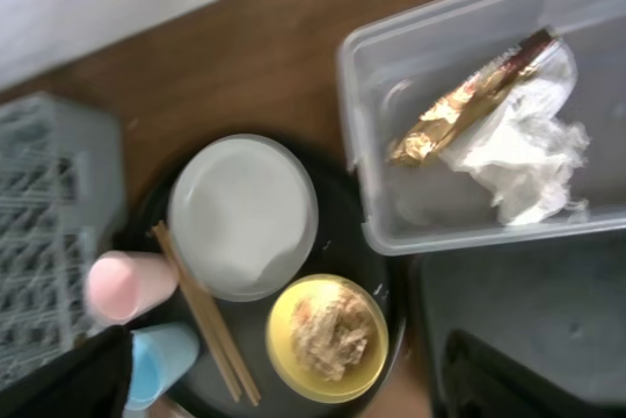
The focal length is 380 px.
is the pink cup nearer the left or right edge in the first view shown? left
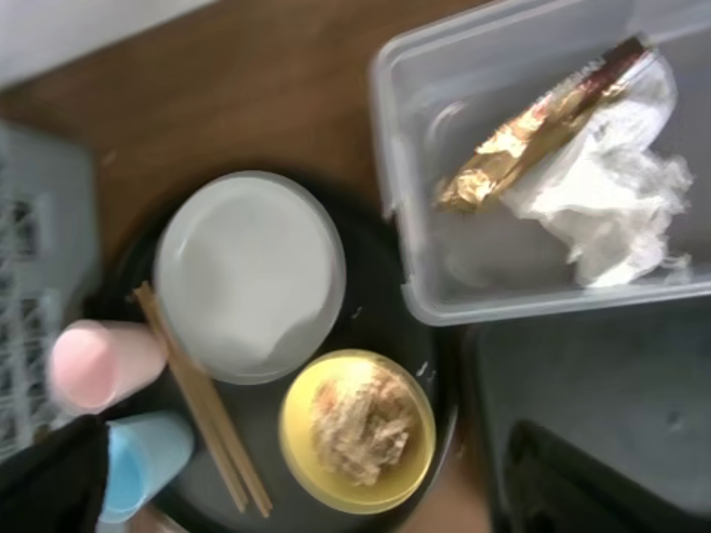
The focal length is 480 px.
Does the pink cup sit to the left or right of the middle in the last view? left
